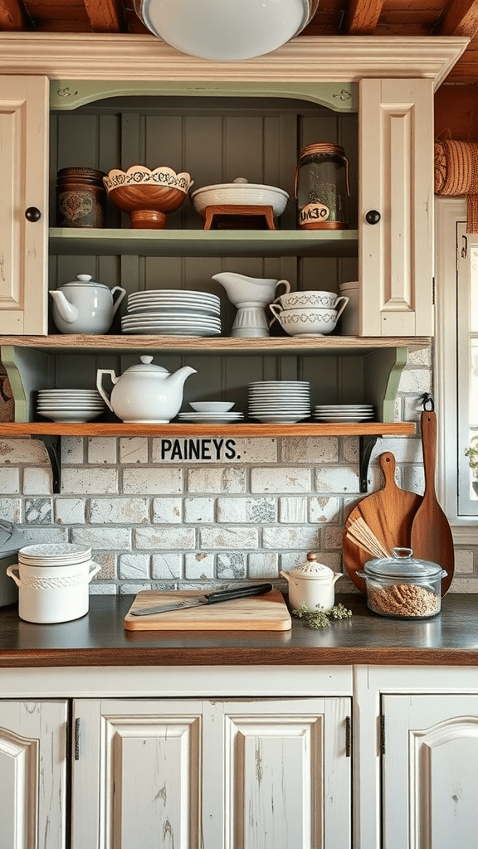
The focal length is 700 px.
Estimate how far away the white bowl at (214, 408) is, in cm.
203.5
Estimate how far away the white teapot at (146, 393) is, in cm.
196.5
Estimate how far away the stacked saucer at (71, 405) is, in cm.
201.4
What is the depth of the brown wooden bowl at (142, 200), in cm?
200.6
